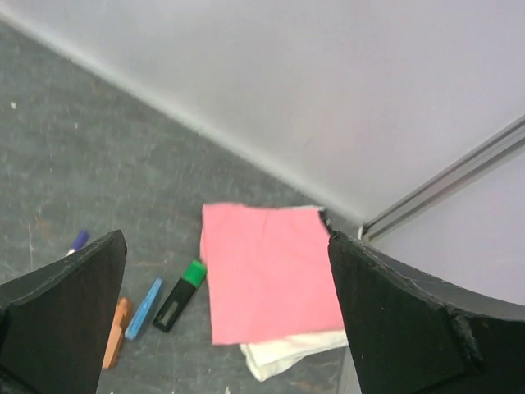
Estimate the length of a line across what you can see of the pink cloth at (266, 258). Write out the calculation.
Real size: about 20.4 cm
Edge pixels: (260, 208), (278, 338)
Size in the image = sqrt((278 - 260)^2 + (338 - 208)^2) = 131 px
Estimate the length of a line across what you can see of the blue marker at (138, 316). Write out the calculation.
Real size: about 8.3 cm
Edge pixels: (128, 338), (158, 278)
Size in the image = sqrt((158 - 128)^2 + (338 - 278)^2) = 67 px
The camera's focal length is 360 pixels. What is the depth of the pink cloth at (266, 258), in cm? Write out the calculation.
Distance = focal length * real size / size in the image = 360 * 20.4 / 131 = 56.1 cm
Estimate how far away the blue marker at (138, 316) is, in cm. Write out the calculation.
Distance = focal length * real size / size in the image = 360 * 8.3 / 67 = 44.6 cm
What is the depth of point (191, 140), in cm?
65.3
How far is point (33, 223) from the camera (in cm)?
48.0
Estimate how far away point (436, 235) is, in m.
0.543
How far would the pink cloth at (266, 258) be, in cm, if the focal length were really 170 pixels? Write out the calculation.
Distance = focal length * real size / size in the image = 170 * 20.4 / 131 = 26.5 cm
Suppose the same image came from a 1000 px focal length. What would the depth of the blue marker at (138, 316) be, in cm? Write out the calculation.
Distance = focal length * real size / size in the image = 1000 * 8.3 / 67 = 123.9 cm
